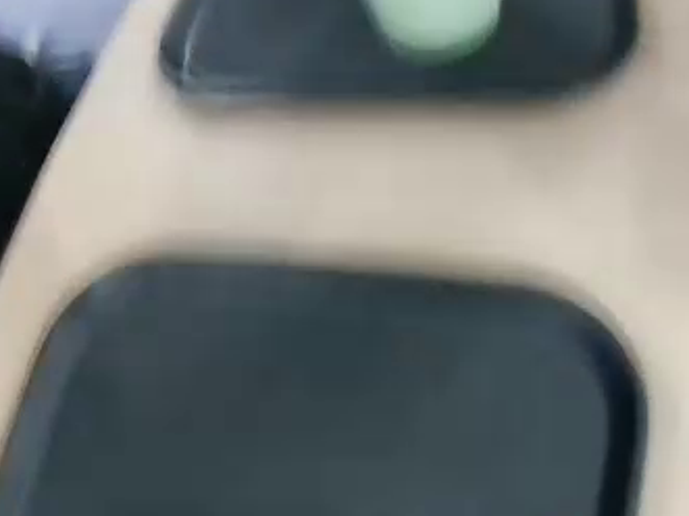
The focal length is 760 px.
Q: Less than 20 cm between the lens and the spot at pixel (687,286)? Yes or no?
A: no
Q: which is nearer, the spot at pixel (604,200) or the spot at pixel (292,165)
A: the spot at pixel (604,200)
Q: Calculate the distance from the spot at pixel (292,165) to the spot at pixel (579,442).
A: roughly 19.0 cm
Q: Depth of the spot at pixel (579,442) from the viewer?
A: roughly 25.9 cm
Q: Tell me how far into the scene the spot at pixel (138,398) sits, measured from the camera.
A: roughly 31.7 cm
